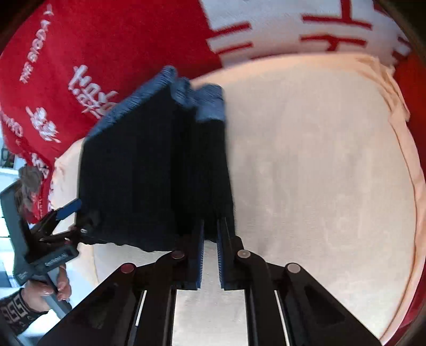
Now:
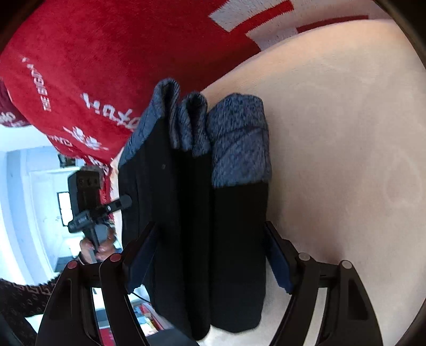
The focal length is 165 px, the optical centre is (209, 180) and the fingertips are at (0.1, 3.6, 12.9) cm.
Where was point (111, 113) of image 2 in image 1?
[91, 93]
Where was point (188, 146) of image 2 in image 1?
[183, 102]
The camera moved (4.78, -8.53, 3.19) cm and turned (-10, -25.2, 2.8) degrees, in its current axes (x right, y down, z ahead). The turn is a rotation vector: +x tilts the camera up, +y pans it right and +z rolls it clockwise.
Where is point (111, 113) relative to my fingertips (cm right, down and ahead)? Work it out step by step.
In image 1: (91, 93)
Lens distortion: too large to triangulate
Estimated depth ≈ 24.0 cm
Right of the camera ≈ -17.5 cm
Down from the camera ≈ -12.0 cm
From the fingertips = (right, down, depth) - fingertips = (-17.5, -12.0, 24.0) - (0.1, 3.6, 12.9) = (-17.6, -15.6, 11.1) cm
Between the fingers? no
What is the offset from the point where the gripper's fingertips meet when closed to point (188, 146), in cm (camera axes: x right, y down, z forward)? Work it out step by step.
In image 1: (183, 102)
Lens distortion: too large to triangulate
Estimated depth ≈ 10.9 cm
Right of the camera = (x - centre x) · depth / focal length = (188 - 209) · 10.9 / 165 = -1.4 cm
Down from the camera = (y - centre y) · depth / focal length = (146 - 180) · 10.9 / 165 = -2.2 cm
From the fingertips = (right, down, depth) - fingertips = (-1.4, -2.2, 10.9) - (0.1, 3.6, 12.9) = (-1.5, -5.8, -2.0) cm
Between the fingers? no
